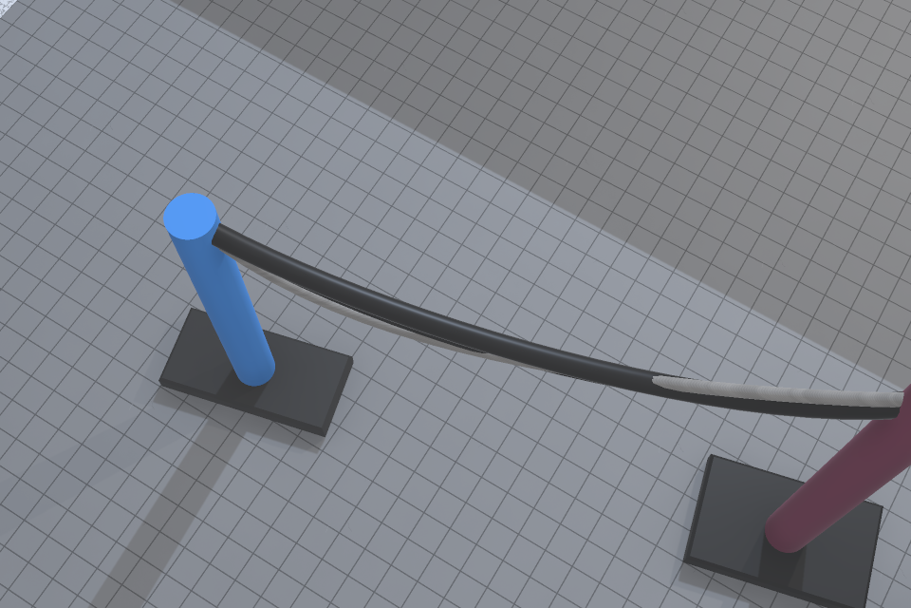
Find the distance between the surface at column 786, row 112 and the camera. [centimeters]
88.7 cm from the camera.
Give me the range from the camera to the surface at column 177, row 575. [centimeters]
The depth is 74.9 cm.
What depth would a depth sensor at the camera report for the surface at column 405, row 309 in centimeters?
Approximately 61.2 cm.
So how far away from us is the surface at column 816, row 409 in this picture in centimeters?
Roughly 55.1 cm.
